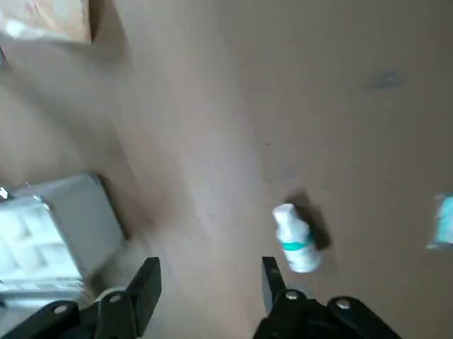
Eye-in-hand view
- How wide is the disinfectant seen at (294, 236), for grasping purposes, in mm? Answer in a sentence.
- A grasp on the disinfectant seen at (294, 236) requires a jaw opening of about 44 mm.
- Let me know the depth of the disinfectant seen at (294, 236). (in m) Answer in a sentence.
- The depth of the disinfectant seen at (294, 236) is 0.391 m.
